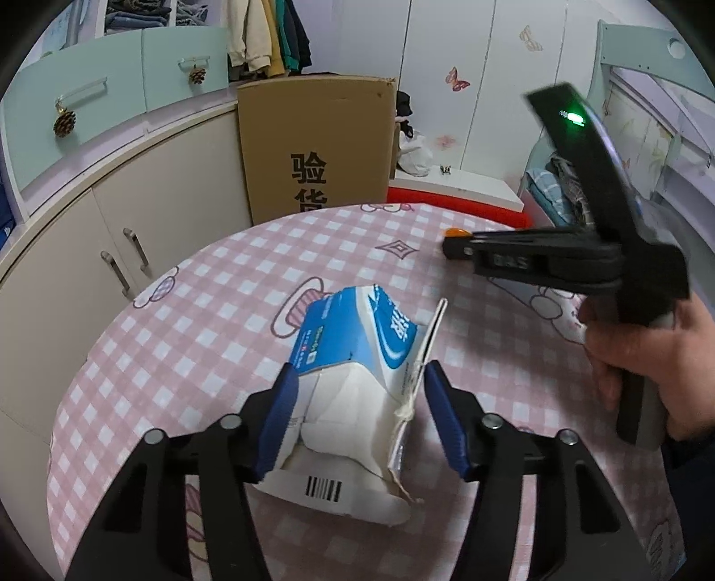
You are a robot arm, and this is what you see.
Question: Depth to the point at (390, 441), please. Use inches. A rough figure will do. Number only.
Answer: 4

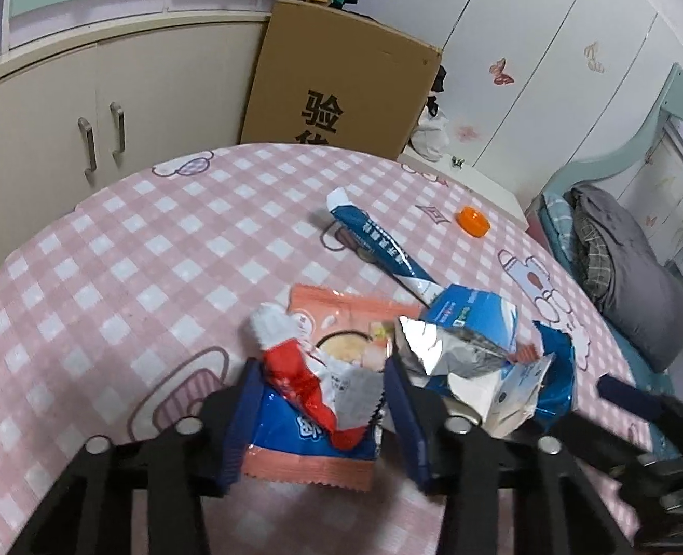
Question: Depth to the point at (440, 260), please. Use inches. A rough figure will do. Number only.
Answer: 9

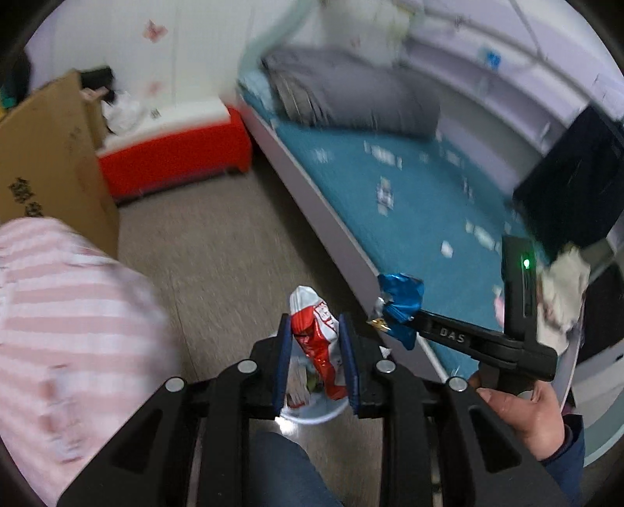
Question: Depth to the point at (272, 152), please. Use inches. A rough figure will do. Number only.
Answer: 35

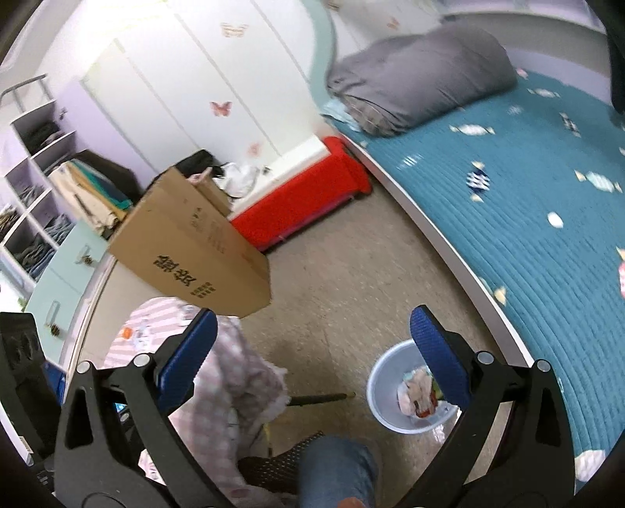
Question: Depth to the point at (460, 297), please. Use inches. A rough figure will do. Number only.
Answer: 30

